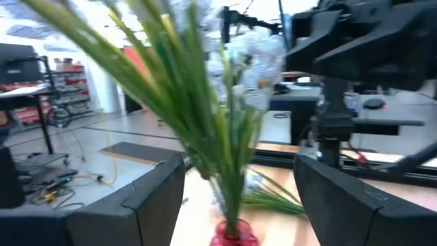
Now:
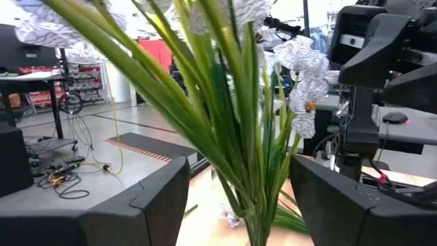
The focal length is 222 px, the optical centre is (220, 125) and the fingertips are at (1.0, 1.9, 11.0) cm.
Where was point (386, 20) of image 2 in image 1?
[322, 16]
